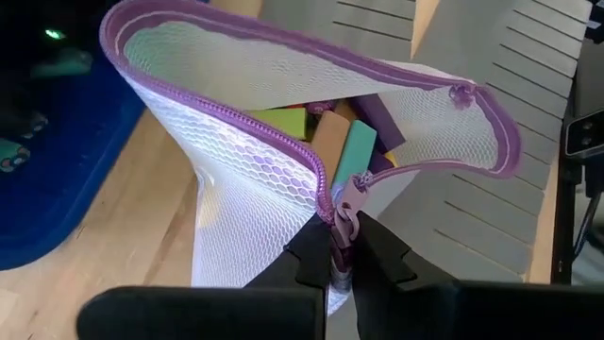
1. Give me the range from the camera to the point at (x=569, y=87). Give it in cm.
37.7 cm
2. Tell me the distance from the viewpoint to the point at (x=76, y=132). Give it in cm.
28.3 cm
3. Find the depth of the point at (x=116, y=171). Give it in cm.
28.8 cm
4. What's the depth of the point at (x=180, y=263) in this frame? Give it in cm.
27.0 cm
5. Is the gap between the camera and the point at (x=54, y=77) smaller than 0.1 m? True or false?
false
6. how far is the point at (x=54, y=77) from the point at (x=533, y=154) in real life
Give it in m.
0.504 m
